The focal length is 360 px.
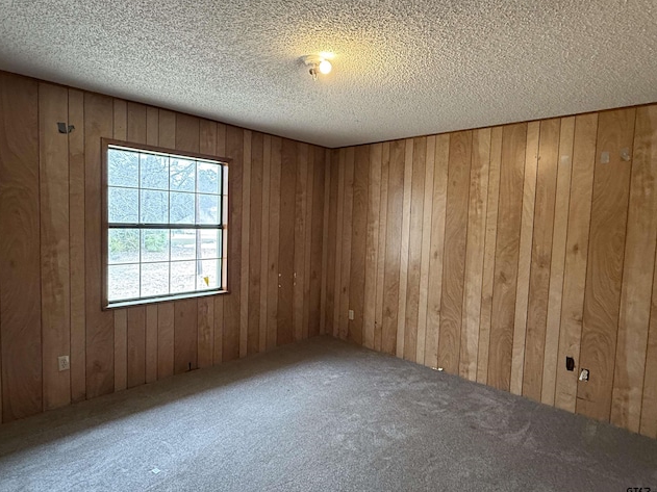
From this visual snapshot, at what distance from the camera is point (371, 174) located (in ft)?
13.5

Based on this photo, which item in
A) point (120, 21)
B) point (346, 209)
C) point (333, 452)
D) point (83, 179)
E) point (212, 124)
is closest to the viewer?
point (120, 21)

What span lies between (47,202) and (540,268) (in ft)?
12.4

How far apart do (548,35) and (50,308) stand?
11.2 ft

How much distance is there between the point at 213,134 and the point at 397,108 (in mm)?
1709

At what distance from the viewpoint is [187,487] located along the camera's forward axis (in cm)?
188

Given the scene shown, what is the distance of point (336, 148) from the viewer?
4.44m

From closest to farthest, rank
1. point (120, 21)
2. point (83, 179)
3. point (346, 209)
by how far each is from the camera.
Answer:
point (120, 21) → point (83, 179) → point (346, 209)

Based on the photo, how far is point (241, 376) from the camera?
3.30 metres

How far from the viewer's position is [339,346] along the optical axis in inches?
165

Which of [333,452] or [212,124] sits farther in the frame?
[212,124]

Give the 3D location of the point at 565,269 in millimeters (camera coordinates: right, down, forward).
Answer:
(1874, 188, 2859)

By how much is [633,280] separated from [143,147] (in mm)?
3847

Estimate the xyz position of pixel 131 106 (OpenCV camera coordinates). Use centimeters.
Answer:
(-156, -111, 287)

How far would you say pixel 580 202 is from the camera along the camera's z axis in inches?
109

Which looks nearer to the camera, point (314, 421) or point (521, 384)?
point (314, 421)

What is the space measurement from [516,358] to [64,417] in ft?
11.5

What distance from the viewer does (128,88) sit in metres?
2.57

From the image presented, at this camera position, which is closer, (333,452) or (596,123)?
(333,452)

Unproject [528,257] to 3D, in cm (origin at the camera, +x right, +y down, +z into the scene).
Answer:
(169, 10, 305)

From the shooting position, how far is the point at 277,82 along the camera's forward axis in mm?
2348

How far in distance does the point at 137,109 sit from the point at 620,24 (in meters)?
3.09

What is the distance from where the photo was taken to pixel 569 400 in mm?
2848
